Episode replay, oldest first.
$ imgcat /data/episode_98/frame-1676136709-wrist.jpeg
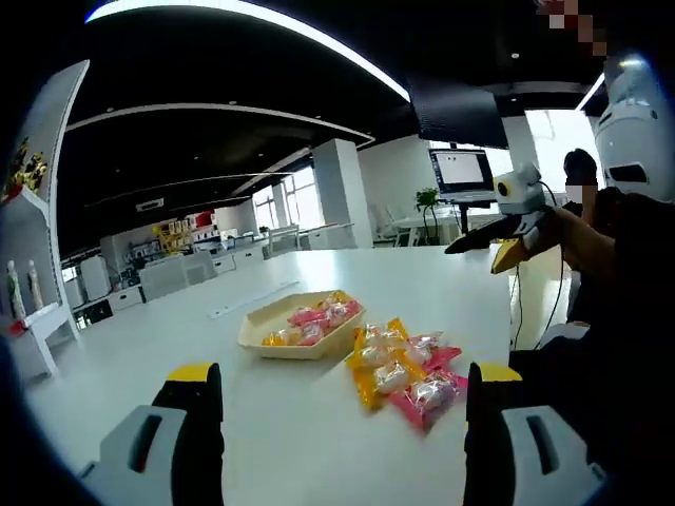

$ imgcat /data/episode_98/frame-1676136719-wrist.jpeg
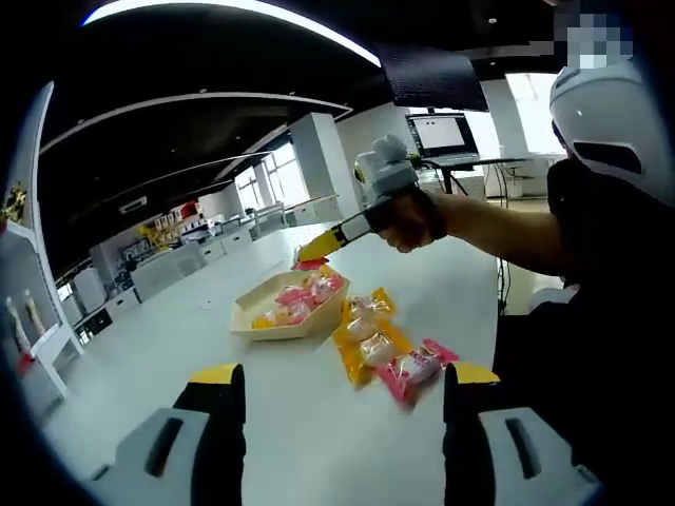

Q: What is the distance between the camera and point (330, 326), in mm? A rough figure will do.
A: roughly 297 mm
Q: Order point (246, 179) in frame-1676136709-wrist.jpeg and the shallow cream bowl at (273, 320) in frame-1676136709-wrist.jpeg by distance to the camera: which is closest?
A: the shallow cream bowl at (273, 320) in frame-1676136709-wrist.jpeg
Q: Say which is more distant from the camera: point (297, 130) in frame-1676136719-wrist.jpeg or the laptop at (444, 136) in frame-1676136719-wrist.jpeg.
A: point (297, 130) in frame-1676136719-wrist.jpeg
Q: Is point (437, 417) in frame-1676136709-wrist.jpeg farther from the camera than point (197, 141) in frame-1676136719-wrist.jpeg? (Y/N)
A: N
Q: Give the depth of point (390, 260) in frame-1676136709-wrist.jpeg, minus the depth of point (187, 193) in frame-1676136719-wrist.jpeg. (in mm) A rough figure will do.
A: -4400 mm
